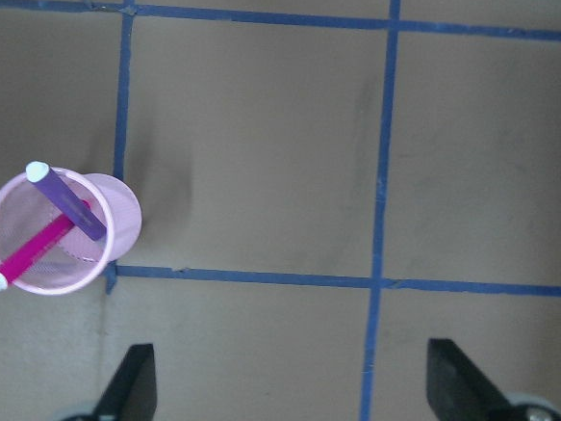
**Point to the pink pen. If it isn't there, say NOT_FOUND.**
<35, 254>

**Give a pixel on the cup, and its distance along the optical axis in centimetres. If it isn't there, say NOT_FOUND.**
<126, 225>, 35.5 cm

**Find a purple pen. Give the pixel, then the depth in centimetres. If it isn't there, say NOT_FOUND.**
<71, 204>, 32.2 cm

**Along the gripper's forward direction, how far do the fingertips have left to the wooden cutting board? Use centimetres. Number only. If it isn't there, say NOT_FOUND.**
NOT_FOUND

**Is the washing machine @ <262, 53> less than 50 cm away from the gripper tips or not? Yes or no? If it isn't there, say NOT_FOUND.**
NOT_FOUND

